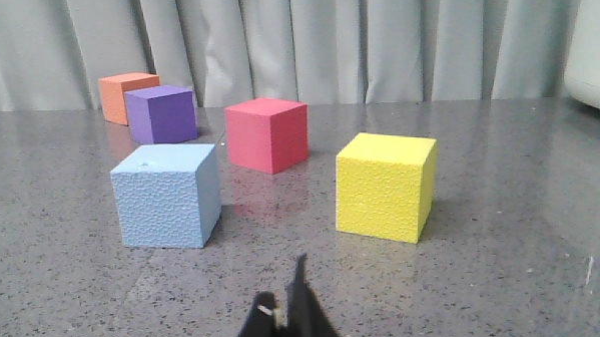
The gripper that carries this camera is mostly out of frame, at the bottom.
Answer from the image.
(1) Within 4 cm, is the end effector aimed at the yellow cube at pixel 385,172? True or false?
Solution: False
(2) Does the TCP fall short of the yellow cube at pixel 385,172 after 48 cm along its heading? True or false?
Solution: False
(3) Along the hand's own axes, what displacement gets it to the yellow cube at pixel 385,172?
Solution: 6.9 cm to the right / 3.4 cm down / 22.2 cm forward
